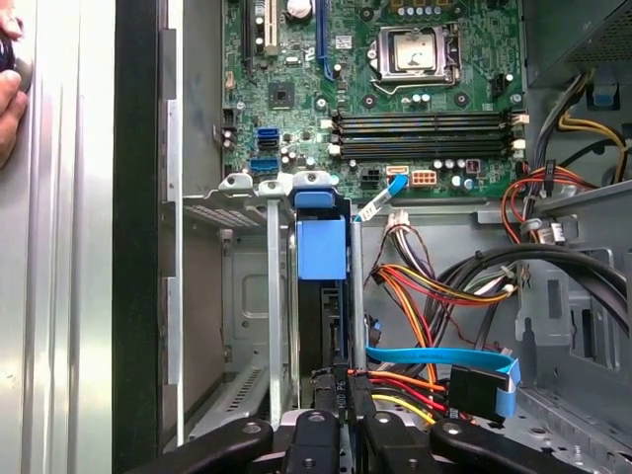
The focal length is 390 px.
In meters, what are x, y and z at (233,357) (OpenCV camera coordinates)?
(-0.069, 0.097, 0.327)

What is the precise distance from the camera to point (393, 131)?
0.317 metres

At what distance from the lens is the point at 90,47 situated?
1.143 feet

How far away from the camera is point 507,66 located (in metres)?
0.323

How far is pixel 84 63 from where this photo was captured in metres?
0.348

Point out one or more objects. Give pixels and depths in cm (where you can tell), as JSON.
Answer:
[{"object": "silvery drive cage", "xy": [269, 297]}, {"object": "flat blue data cable", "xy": [434, 358]}, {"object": "disk", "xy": [321, 252], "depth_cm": 17.6}, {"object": "motherboard", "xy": [395, 99], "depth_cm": 32.3}]

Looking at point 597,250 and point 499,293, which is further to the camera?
point 499,293

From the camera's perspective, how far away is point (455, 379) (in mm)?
124

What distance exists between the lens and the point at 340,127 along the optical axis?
1.039ft

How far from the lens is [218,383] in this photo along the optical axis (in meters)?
0.291

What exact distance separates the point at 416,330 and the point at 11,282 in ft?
1.134

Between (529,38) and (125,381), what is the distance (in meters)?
0.385

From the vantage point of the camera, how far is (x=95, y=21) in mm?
349

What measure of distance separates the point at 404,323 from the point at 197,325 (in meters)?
0.166

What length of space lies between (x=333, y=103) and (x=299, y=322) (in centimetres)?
21.2

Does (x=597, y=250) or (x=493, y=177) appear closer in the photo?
(x=597, y=250)

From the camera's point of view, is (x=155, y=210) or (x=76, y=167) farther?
(x=76, y=167)

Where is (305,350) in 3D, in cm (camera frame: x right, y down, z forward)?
(-0.5, 4.9, 17.8)
